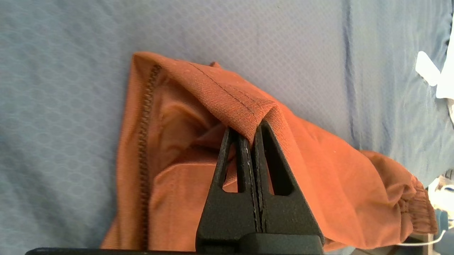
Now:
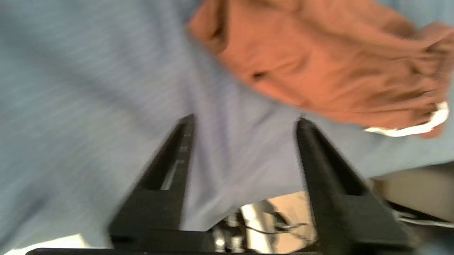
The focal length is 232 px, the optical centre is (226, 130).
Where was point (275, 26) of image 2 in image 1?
hidden
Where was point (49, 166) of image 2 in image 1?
out of view
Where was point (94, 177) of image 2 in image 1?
out of view
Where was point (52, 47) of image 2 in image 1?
out of view
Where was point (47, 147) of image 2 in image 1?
out of view
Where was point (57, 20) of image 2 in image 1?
out of view
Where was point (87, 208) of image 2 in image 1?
out of view
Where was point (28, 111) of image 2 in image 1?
out of view
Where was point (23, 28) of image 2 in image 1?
out of view
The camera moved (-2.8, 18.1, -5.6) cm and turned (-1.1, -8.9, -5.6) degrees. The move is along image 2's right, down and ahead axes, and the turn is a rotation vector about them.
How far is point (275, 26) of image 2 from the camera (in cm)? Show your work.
In image 1: hidden, so can't triangulate
Depth ~ 24.7 cm
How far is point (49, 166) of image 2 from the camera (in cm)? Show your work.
In image 1: out of view, so can't triangulate
Depth ~ 18.4 cm
